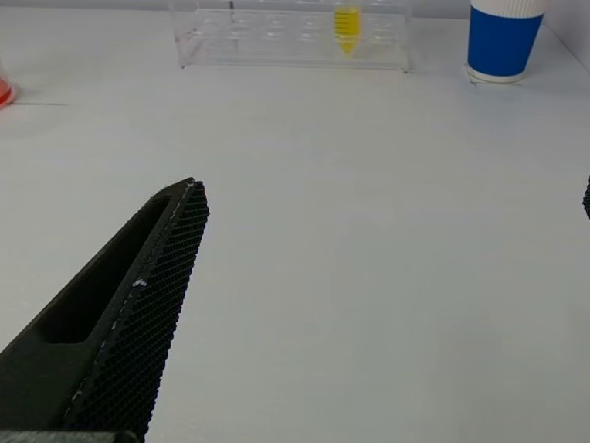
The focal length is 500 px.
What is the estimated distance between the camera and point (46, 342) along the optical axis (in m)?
0.083

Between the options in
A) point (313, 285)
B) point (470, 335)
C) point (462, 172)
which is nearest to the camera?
point (470, 335)

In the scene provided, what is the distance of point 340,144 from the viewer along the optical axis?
1.318 ft

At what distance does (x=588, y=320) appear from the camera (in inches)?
9.94

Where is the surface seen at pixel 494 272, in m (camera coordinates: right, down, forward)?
(0.117, 0.030, 0.284)

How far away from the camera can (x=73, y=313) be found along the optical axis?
0.090m

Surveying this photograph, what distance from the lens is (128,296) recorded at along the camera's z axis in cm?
9.1

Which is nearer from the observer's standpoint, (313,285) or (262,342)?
(262,342)

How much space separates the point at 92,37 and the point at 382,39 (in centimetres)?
33.2

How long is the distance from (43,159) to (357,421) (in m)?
0.311

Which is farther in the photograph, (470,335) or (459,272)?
(459,272)

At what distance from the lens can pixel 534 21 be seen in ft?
1.425

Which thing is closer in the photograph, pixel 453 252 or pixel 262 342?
pixel 262 342

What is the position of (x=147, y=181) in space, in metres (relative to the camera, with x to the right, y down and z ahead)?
(-0.103, -0.029, 0.373)

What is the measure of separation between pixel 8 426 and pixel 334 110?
0.401 meters

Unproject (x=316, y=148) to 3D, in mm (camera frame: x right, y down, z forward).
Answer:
(18, -57, 397)

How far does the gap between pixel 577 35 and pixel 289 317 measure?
1.581ft

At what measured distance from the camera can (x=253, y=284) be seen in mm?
290

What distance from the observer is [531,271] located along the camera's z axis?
0.925 ft

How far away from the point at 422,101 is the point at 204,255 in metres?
0.257

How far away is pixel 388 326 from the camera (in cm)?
26.0

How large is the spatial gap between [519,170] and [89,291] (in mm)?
342

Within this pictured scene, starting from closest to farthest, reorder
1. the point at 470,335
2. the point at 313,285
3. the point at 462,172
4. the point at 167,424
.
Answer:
the point at 167,424, the point at 470,335, the point at 313,285, the point at 462,172
